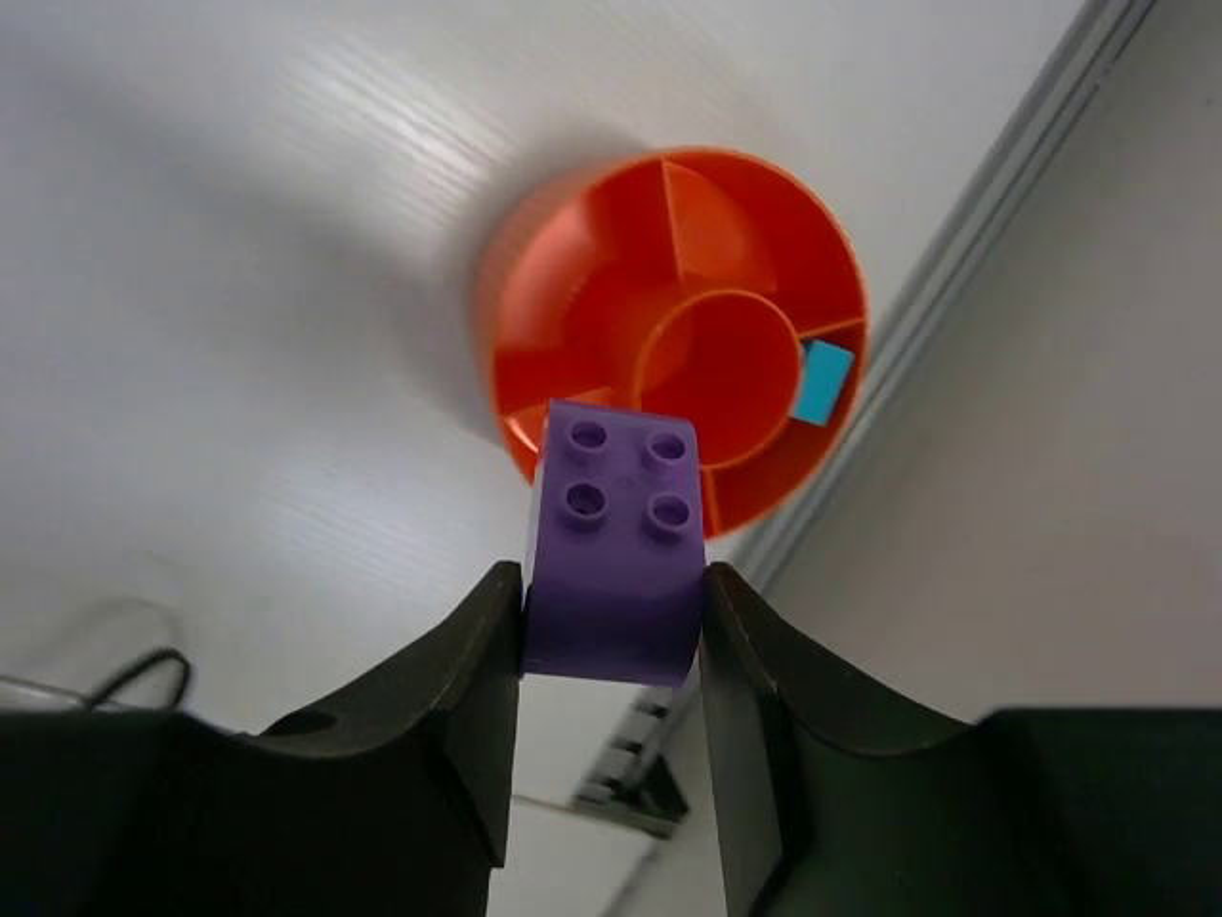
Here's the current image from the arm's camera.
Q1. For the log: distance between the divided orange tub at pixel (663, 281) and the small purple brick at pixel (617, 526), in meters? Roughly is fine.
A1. The distance is about 0.16 meters.

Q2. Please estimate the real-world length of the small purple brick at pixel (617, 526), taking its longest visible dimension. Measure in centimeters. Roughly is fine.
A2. 5 centimeters or so.

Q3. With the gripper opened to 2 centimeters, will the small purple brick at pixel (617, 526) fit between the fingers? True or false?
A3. false

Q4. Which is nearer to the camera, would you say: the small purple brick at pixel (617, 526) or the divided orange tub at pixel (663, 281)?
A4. The small purple brick.

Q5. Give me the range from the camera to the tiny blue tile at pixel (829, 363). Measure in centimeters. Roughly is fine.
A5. Its depth is about 30 centimeters.

